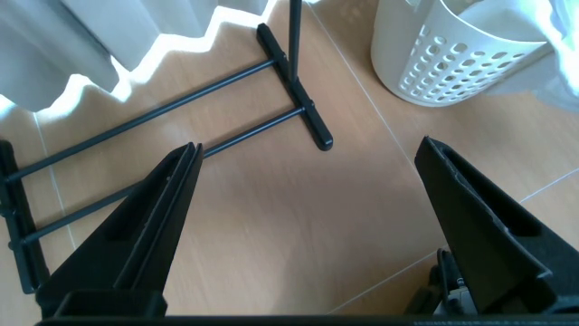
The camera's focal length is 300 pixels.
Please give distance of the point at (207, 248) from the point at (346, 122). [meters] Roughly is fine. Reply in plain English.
About 0.46 m.

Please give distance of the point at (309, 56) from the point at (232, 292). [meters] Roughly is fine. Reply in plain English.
About 0.64 m.

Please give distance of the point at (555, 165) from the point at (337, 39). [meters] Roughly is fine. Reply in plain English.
About 0.65 m.

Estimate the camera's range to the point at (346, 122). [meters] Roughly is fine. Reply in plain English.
Maybe 0.77 m.

